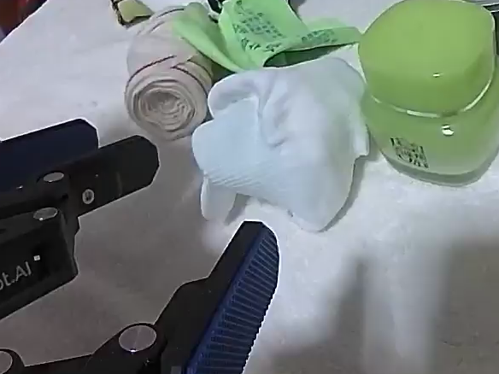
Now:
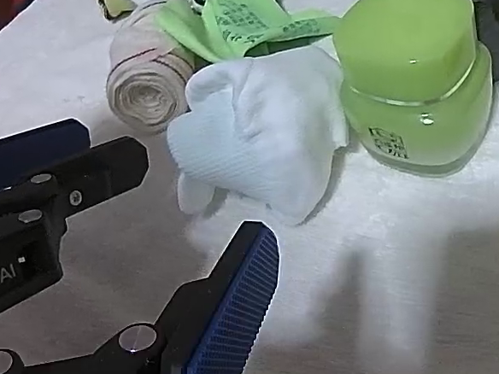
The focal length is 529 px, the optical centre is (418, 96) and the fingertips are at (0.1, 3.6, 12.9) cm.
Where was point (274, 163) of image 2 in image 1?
[297, 171]
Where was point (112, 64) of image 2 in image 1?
[130, 70]
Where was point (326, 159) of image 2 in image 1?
[348, 167]
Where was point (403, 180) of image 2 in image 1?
[421, 188]
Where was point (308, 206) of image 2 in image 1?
[330, 213]
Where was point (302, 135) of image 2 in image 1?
[325, 144]
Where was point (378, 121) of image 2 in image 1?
[399, 131]
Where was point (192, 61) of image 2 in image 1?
[211, 68]
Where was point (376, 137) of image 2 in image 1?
[397, 147]
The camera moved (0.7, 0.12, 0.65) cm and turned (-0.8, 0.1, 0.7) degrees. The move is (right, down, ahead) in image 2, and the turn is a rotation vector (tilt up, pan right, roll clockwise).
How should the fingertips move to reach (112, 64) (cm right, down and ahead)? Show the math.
In image 1: (130, 70)
Lens distortion: too large to triangulate
Depth by eye ~ 23.5 cm
Right of the camera ~ -15.5 cm
Down from the camera ~ -1.7 cm
Offset = (right, down, depth) - fingertips = (-15.5, -1.7, 23.5) - (0.1, 3.6, 12.9) = (-15.6, -5.3, 10.6) cm
Between the fingers? no
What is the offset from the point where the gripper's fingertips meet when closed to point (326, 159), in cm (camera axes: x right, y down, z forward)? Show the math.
In image 1: (348, 167)
Lens distortion: small
Without the rotation = (348, 167) rotated by (0.8, -0.1, -0.7) degrees = (348, 160)
Shift in x = 348 - 326 = 22 px
Pixels from centre = 348 - 418 = -70 px
Depth = (focal length * move right - pixels from centre * move ahead) / shift = (529 * 0.7 - (-70) * 0.65) / 22 = (370.3 - (-45.5)) / 22 = 415.8 / 22 = 18.9 cm
Right of the camera = (x - centre x) * depth / focal length = (326 - 418) * 18.9 / 529 = -3.3 cm
Down from the camera = (y - centre y) * depth / focal length = (159 - 96) * 18.9 / 529 = 2.3 cm
Offset = (right, down, depth) - fingertips = (-3.3, 2.3, 18.9) - (0.1, 3.6, 12.9) = (-3.4, -1.3, 6.0) cm
Between the fingers? no
